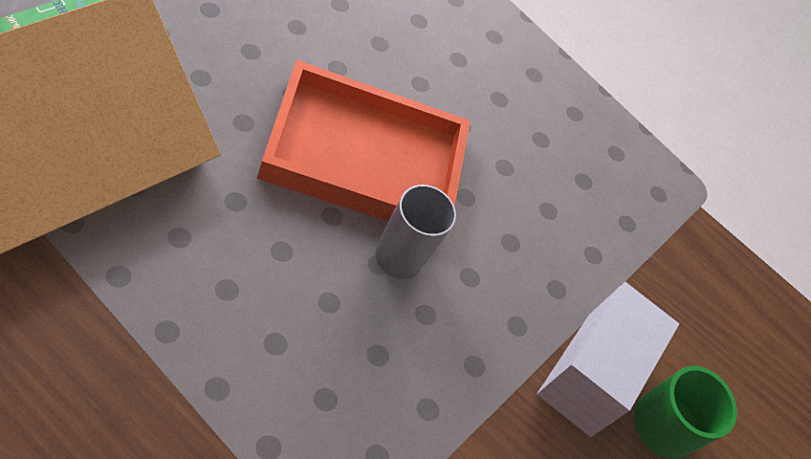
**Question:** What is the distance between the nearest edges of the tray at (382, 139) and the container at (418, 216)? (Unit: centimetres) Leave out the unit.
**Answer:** 0.7

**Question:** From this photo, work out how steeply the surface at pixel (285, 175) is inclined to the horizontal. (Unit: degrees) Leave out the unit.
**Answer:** 90

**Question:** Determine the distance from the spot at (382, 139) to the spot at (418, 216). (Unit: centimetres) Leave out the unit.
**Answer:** 7.7

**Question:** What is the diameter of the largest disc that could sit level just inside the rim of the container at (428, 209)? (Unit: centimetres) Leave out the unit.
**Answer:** 3.3

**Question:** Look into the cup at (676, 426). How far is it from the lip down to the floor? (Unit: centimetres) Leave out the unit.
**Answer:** 4.0

